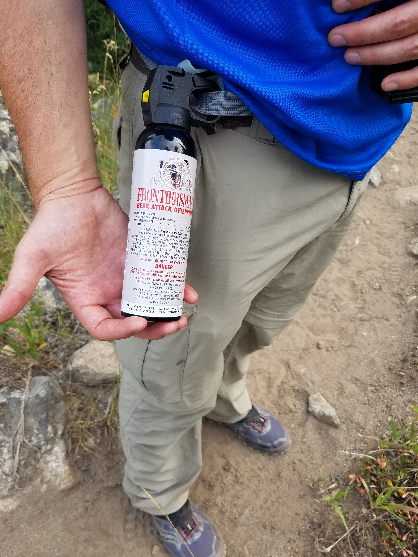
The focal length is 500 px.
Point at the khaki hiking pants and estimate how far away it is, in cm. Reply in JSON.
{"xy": [234, 289], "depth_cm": 95.2}
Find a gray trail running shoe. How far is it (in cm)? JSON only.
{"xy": [262, 431], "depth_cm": 155.2}
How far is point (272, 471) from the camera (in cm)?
153.5
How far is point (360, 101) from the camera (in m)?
0.86
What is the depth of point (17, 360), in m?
1.55
